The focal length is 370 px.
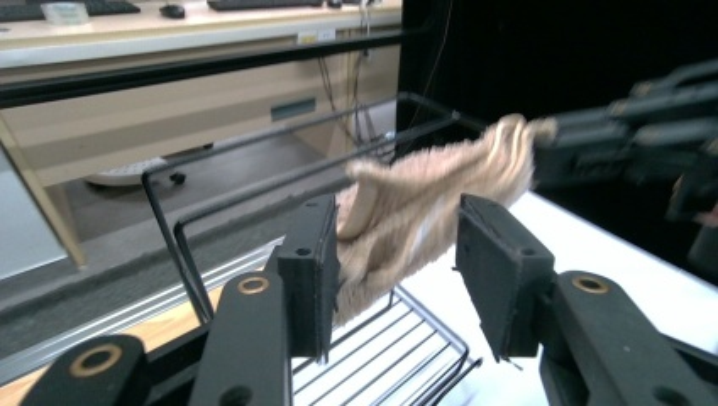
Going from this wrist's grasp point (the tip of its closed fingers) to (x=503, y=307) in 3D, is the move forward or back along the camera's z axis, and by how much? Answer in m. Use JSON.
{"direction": "back", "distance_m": 0.036}

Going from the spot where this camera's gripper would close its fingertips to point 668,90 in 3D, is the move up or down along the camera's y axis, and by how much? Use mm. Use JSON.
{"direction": "up", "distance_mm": 62}

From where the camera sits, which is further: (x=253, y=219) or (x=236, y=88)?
(x=253, y=219)

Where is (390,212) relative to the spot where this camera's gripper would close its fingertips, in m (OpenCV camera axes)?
(0.003, -0.004, 0.041)

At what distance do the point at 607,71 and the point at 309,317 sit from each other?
1.342 m

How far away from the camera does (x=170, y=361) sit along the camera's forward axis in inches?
2.51

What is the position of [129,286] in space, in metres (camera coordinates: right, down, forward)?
(-0.769, 0.279, 1.220)

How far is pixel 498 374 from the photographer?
0.384 metres

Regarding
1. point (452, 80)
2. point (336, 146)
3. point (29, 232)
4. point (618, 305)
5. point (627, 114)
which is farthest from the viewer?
point (336, 146)

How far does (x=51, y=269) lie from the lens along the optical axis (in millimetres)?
1205

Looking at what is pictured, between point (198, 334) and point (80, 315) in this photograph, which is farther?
point (80, 315)

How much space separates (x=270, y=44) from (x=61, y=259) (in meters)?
1.012

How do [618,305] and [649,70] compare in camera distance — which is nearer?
[618,305]

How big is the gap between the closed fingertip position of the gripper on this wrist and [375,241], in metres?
0.039

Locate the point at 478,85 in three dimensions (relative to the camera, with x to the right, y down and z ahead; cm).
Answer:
(49.2, -49.0, 151.9)

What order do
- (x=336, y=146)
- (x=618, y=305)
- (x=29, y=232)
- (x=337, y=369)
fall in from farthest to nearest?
(x=336, y=146)
(x=29, y=232)
(x=337, y=369)
(x=618, y=305)

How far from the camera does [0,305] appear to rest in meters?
1.136

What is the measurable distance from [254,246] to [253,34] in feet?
2.475

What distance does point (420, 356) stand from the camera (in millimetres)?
397

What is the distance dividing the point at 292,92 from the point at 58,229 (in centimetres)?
93.5

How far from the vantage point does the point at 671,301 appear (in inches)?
18.46

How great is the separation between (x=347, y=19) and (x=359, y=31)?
8.1 cm

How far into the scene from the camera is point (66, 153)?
1107mm

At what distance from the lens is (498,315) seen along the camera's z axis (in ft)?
0.264

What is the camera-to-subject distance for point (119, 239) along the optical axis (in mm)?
1392

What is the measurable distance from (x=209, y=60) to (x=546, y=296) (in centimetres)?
101.0

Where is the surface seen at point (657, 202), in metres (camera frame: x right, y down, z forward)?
(0.891, -0.004, 1.089)
